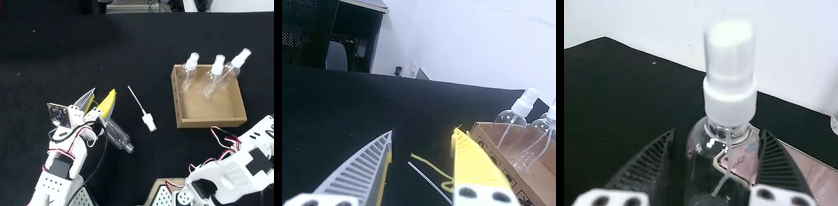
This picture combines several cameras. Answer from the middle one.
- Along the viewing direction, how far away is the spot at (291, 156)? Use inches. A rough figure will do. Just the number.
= 9
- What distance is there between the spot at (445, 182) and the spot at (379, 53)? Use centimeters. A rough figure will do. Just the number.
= 192
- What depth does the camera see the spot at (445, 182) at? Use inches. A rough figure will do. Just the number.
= 11
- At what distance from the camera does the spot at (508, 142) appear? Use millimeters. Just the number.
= 335
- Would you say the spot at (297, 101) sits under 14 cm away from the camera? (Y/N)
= N.
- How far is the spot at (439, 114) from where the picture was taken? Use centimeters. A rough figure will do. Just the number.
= 42
